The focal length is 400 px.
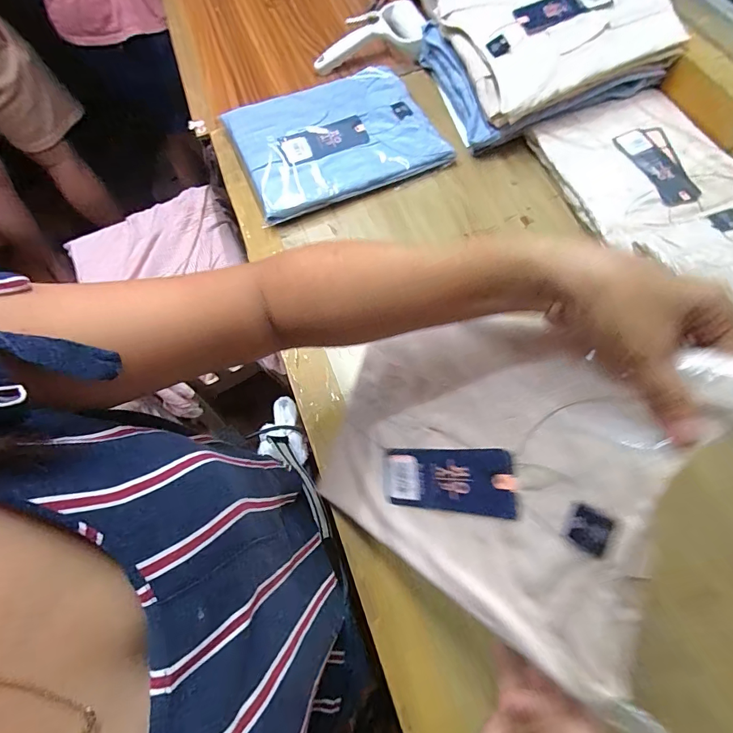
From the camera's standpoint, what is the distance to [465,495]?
295 mm

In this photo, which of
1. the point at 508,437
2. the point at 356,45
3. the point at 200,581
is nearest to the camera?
the point at 200,581

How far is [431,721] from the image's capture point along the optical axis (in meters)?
0.33

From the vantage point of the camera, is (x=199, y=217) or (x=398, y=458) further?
(x=199, y=217)

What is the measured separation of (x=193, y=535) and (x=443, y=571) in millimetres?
192

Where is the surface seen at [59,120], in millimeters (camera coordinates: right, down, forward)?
(-898, -717, 1173)

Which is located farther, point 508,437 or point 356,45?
point 356,45

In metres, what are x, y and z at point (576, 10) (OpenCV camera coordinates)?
(0.270, -0.457, 0.522)

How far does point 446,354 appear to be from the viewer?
1.035ft

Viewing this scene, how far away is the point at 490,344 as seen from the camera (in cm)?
28.5

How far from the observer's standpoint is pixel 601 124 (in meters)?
0.54

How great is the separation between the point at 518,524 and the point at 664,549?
220 millimetres

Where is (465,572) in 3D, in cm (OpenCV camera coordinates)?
(7.1, 15.0, 29.3)

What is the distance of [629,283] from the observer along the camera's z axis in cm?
18.3

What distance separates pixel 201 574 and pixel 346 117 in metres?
0.58

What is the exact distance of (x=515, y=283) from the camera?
0.21 metres

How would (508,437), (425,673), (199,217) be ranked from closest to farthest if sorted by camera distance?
1. (508,437)
2. (425,673)
3. (199,217)

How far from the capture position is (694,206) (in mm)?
485

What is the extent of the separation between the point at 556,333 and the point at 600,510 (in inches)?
4.05

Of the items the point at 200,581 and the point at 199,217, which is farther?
the point at 199,217

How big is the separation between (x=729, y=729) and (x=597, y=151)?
1.967ft

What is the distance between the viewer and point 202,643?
18.3 centimetres
